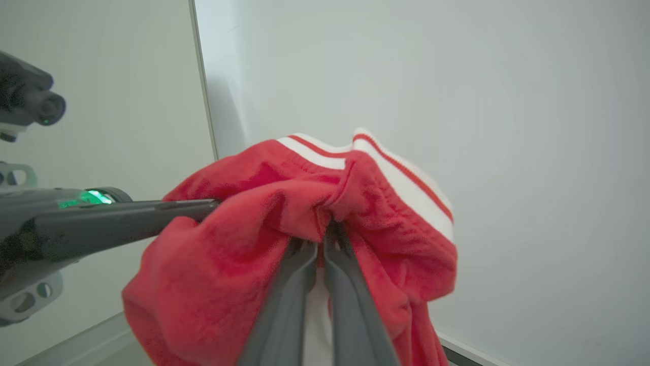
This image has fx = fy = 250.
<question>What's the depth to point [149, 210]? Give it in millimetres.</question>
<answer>116</answer>
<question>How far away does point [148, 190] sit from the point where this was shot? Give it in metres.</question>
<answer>0.647</answer>
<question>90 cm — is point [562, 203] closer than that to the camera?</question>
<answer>Yes</answer>
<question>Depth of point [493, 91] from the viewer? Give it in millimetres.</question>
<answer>400</answer>
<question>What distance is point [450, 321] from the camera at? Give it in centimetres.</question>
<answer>59.0</answer>
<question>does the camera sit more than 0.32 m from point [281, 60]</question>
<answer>Yes</answer>
